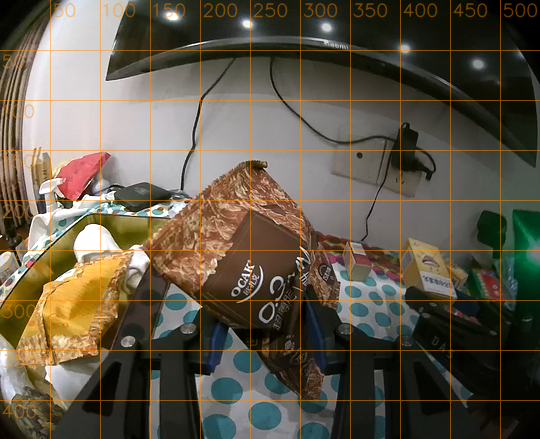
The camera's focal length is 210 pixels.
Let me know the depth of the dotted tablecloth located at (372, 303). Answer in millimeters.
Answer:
approximately 225 millimetres
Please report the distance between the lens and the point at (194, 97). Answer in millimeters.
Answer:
approximately 337 millimetres
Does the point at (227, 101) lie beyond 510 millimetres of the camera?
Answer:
no
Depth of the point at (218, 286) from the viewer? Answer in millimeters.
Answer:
approximately 70 millimetres
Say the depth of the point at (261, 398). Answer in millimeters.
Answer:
approximately 120 millimetres
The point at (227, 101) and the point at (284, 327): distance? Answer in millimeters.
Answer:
approximately 384 millimetres
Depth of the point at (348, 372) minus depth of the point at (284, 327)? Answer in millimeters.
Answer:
approximately -40 millimetres
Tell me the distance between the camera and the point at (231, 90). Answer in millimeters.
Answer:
approximately 316 millimetres
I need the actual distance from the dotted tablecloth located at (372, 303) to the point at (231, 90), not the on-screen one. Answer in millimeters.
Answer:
approximately 416 millimetres
